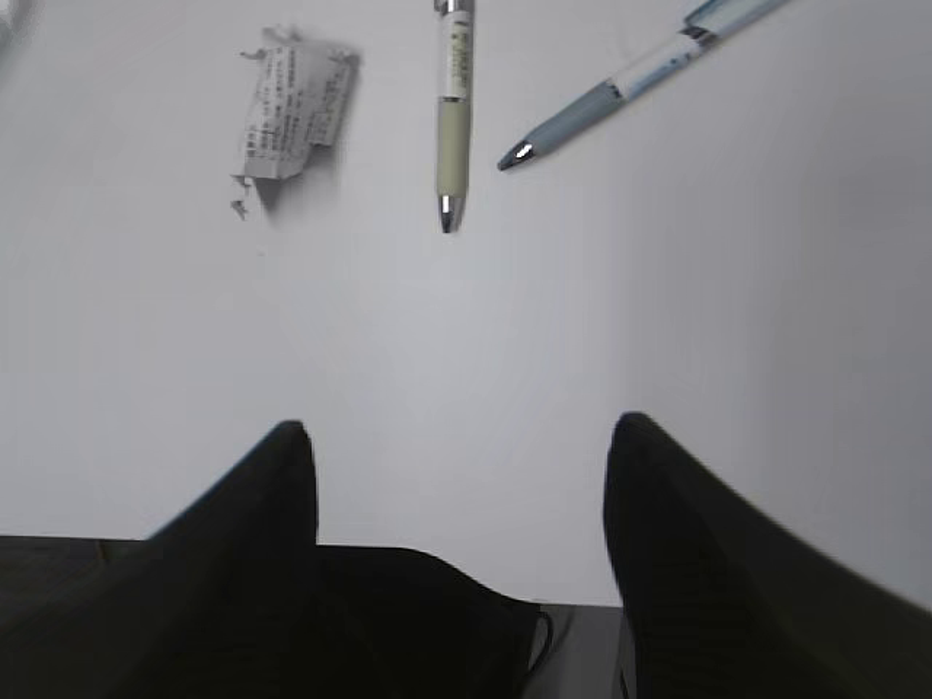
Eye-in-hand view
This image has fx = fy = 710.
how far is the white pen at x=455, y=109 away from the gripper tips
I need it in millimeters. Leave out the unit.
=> 195
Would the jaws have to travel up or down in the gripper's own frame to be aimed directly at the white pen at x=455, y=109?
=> up
